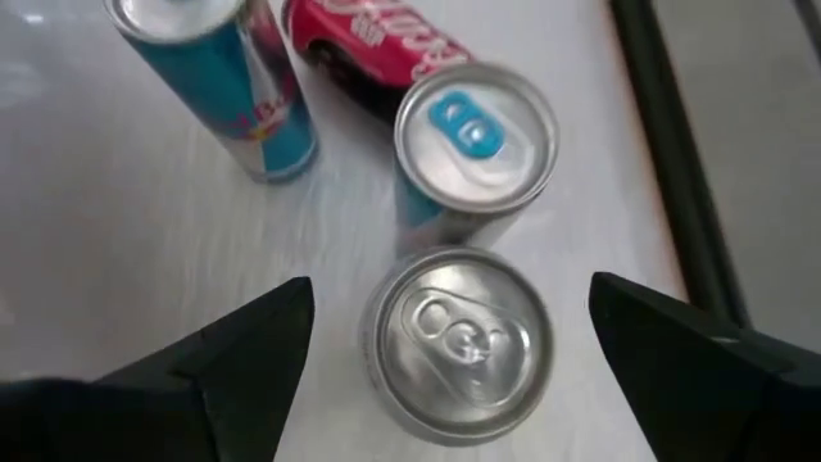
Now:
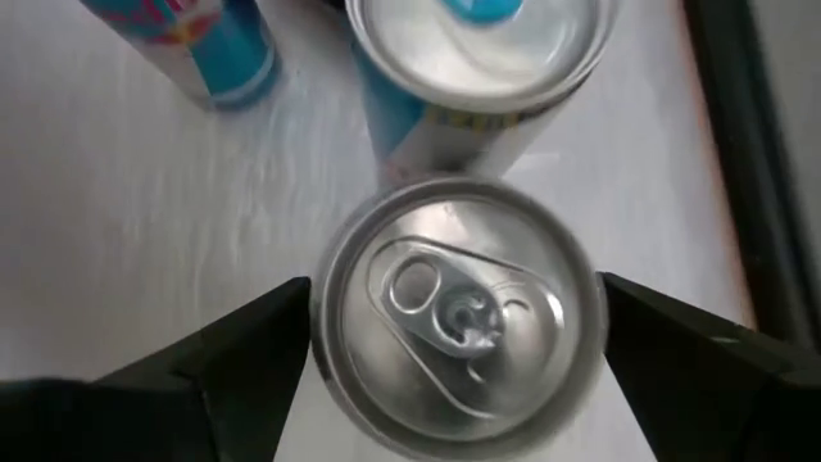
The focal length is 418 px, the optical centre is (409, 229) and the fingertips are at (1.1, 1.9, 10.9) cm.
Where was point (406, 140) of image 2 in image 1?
[424, 224]
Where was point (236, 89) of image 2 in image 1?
[285, 168]
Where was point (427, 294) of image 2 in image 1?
[441, 325]
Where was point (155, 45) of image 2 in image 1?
[237, 140]
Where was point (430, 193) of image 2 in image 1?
[442, 259]
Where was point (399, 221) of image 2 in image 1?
[422, 277]
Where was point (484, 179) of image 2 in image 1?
[478, 250]
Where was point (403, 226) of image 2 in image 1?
[425, 280]
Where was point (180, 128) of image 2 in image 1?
[237, 196]
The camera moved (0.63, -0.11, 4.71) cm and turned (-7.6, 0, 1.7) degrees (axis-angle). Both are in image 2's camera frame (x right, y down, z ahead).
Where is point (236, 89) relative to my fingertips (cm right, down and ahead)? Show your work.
In image 1: (285, 168)
Lens distortion: small
Without the rotation = (285, 168) rotated by (7.6, 0, -1.7) degrees = (279, 114)
Shift in x = 279 - 236 = 43 px
Pixels from centre = 279 - 409 = -130 px
Depth = (focal length * move right - pixels from centre * move ahead) / shift = (418 * 0.63 - (-130) * 4.71) / 43 = (263.34 - (-612.3)) / 43 = 875.64 / 43 = 20.4 cm
Right of the camera = (x - centre x) * depth / focal length = (236 - 409) * 20.4 / 418 = -8.4 cm
Down from the camera = (y - centre y) * depth / focal length = (89 - 229) * 20.4 / 418 = -6.8 cm
Offset = (right, down, depth) - fingertips = (-8.4, -6.8, 20.4) - (1.1, 1.9, 10.9) = (-9.5, -8.7, 9.5) cm
Is that point where the fingertips would close? no
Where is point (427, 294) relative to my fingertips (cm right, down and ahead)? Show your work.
In image 1: (441, 325)
Lens distortion: small
Without the rotation = (441, 325) rotated by (7.6, 0, -1.7) degrees = (442, 267)
Shift in y = 267 - 294 = -27 px
Pixels from centre = 267 - 229 = 38 px
Depth = (focal length * move down - pixels from centre * move ahead) / shift = (418 * (-0.11) - 38 * 4.71) / (-27) = (-45.98 - 178.98) / (-27) = -224.96 / (-27) = 8.3 cm
Right of the camera = (x - centre x) * depth / focal length = (427 - 409) * 8.3 / 418 = 0.4 cm
Down from the camera = (y - centre y) * depth / focal length = (294 - 229) * 8.3 / 418 = 1.3 cm
Offset = (right, down, depth) - fingertips = (0.4, 1.3, 8.3) - (1.1, 1.9, 10.9) = (-0.7, -0.6, -2.6) cm
Is that point where the fingertips would close? maybe
